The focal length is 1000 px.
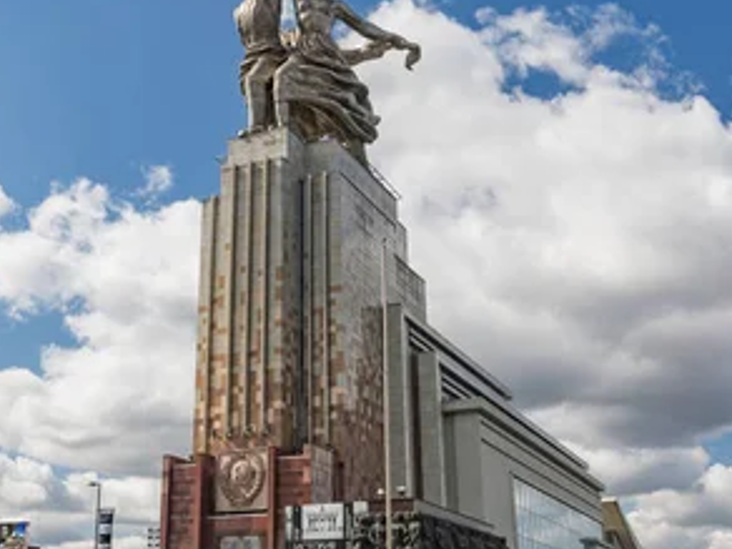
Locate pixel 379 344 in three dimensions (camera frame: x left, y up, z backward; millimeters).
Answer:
(-1059, -5591, -78905)

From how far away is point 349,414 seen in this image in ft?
234

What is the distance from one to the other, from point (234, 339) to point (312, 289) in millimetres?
6849

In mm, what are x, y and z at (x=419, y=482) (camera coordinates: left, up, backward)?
(-4246, -16560, -79592)

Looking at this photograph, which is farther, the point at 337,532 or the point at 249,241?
the point at 249,241

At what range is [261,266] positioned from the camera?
73646mm

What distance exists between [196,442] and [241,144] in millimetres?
23340

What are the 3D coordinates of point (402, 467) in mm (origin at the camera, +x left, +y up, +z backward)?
(-2750, -14800, -76639)

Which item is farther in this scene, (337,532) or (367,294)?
(367,294)

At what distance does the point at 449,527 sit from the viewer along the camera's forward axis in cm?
5458

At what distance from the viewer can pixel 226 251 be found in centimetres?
7519

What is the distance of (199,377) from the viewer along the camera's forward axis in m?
73.2

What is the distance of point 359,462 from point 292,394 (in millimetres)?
7030

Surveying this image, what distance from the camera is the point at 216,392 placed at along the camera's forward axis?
236 ft

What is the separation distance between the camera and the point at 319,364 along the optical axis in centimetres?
7251

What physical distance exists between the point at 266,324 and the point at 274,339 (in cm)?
135

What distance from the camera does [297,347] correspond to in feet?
239

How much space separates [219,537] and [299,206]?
25.4 metres

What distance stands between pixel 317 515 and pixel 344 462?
48.1 ft

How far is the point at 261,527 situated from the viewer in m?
65.3

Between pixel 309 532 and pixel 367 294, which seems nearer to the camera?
pixel 309 532
